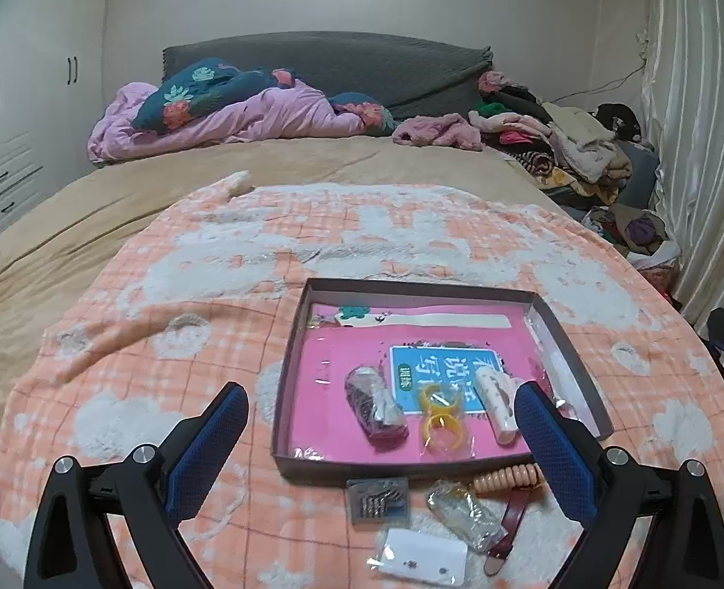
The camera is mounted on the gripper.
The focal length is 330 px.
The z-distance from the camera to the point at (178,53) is 59.0 inches.
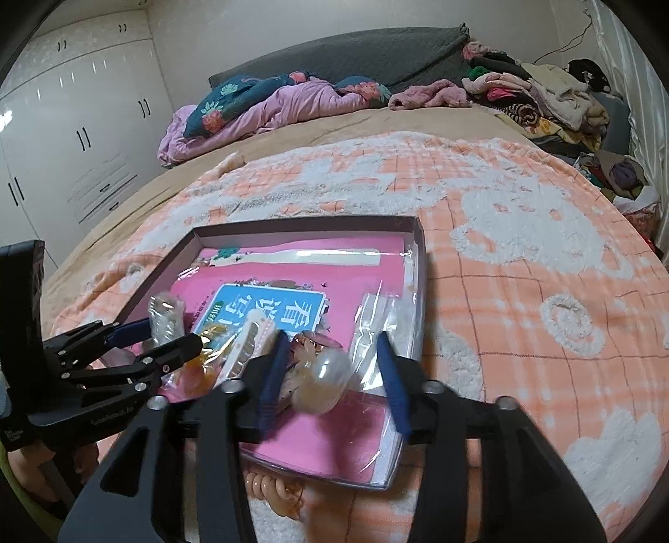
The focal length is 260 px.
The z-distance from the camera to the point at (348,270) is 9.9 inches.
